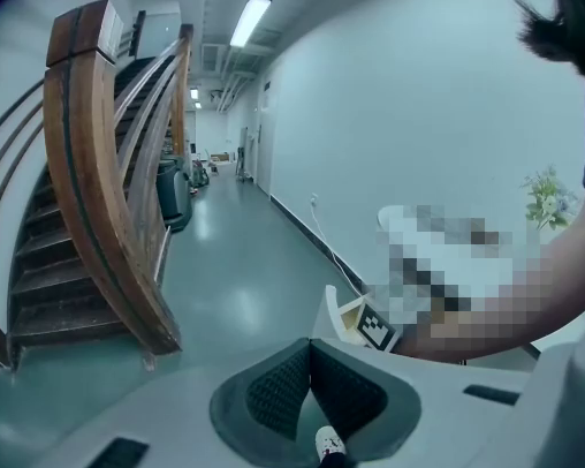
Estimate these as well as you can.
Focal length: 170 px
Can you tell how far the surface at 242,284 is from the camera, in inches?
about 44.7 in

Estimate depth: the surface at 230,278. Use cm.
about 116.7 cm

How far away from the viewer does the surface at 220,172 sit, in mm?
about 4265 mm

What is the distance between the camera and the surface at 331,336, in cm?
about 20.1 cm

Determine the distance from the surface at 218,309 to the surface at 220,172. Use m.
about 4.140 m

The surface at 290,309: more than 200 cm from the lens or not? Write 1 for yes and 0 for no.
0

